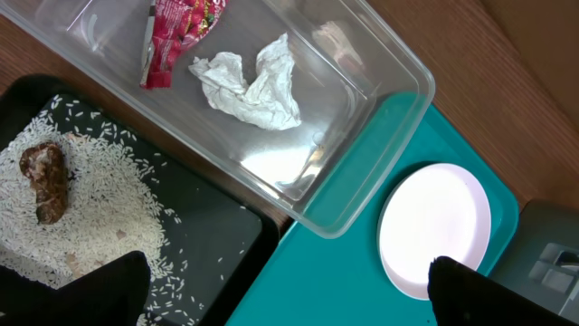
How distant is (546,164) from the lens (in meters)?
0.479

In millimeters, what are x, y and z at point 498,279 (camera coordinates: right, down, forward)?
(309, 172, 434)

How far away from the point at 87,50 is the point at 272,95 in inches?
7.23

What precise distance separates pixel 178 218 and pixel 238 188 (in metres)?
0.070

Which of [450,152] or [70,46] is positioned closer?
[70,46]

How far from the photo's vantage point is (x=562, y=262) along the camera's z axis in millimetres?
393

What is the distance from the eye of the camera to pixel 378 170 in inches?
10.58

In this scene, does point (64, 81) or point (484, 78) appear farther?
point (484, 78)

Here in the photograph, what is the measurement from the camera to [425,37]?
0.395m

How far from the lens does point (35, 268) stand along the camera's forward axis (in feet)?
0.910

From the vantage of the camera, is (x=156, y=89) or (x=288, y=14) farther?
(x=288, y=14)

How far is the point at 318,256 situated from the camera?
0.364 meters

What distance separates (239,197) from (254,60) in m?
0.154

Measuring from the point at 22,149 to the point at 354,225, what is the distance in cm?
35.8

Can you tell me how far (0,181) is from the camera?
265 millimetres

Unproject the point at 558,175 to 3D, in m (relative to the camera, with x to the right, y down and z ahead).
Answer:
(0.451, 0.019, 0.490)

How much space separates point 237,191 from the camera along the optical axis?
0.331m
